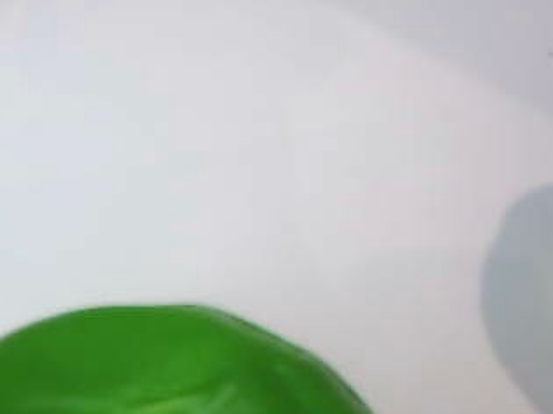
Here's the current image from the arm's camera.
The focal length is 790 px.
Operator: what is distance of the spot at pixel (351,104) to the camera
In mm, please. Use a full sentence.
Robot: The range from the camera to the spot at pixel (351,104) is 211 mm.
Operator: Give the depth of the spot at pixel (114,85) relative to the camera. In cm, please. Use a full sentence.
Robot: The spot at pixel (114,85) is at a depth of 19.2 cm.
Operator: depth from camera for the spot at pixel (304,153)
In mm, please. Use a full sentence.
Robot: In camera coordinates, the spot at pixel (304,153) has a depth of 199 mm.
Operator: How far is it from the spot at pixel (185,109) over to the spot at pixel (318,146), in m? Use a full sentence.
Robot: Taking depth into account, the spot at pixel (185,109) and the spot at pixel (318,146) are 0.035 m apart.
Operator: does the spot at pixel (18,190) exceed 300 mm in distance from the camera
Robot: no
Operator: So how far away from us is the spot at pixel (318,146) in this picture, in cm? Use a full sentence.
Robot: Measured from the camera, the spot at pixel (318,146) is 20.1 cm away.
